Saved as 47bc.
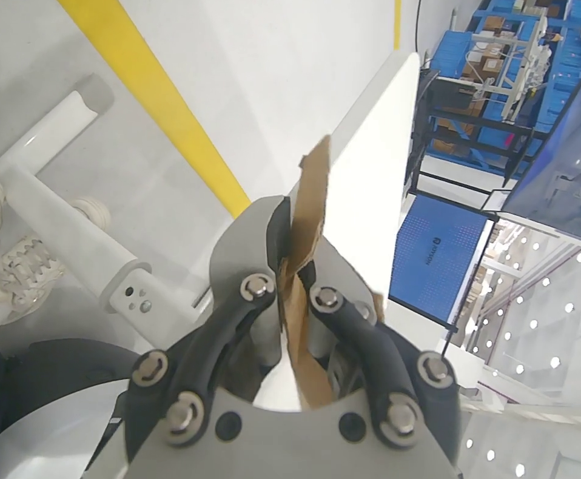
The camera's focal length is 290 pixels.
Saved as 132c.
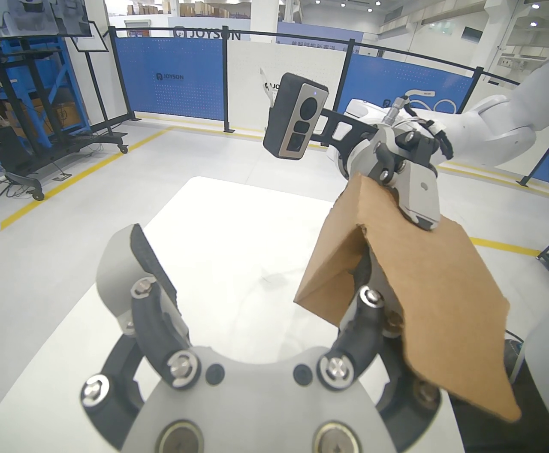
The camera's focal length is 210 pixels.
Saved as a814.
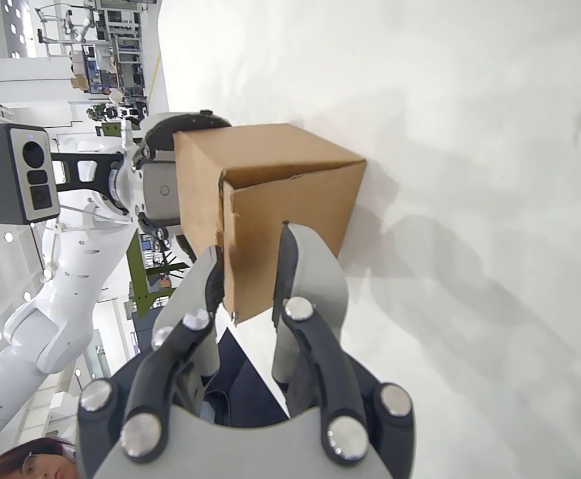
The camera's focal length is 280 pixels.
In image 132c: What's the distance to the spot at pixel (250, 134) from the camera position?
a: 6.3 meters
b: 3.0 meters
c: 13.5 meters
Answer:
b
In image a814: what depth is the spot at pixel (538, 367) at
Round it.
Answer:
0.1 meters
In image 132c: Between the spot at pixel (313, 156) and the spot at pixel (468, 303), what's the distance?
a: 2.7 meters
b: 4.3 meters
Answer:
a
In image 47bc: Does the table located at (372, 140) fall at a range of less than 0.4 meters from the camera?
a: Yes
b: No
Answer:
a
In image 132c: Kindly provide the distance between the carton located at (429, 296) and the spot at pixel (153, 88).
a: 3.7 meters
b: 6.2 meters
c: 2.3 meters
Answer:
a
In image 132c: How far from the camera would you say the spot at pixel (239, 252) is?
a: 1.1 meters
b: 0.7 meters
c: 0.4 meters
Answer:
c
